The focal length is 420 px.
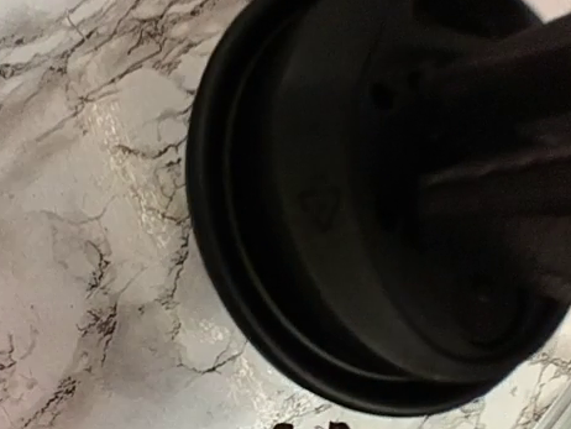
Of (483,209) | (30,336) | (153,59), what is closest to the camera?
(483,209)

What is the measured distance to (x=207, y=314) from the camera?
16.3 centimetres

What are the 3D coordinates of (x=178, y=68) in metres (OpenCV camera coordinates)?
(-0.049, -0.066, 0.177)

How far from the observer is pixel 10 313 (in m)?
0.139

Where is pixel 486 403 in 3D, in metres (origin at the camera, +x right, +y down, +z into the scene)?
(0.110, 0.104, 0.195)

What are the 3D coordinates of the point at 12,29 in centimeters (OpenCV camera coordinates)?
(-12.9, -8.7, 15.5)

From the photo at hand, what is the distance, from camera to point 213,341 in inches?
6.36

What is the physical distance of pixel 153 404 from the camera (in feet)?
0.491

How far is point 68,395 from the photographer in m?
0.140

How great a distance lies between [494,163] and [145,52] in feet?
0.564

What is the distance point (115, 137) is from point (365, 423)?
0.168 meters

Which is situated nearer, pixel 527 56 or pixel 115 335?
pixel 527 56

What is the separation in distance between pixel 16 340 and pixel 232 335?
3.53 inches

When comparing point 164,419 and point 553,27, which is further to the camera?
point 164,419

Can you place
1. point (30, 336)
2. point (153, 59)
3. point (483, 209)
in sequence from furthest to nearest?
point (153, 59)
point (30, 336)
point (483, 209)

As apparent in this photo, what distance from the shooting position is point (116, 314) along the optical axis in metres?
0.152

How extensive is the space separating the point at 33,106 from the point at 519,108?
0.585 feet

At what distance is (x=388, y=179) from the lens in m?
0.054

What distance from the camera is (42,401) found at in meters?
0.136

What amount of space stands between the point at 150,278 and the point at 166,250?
1.3 centimetres

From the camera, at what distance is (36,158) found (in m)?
0.152

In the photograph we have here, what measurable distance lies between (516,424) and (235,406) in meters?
0.169

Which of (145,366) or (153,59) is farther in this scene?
(153,59)
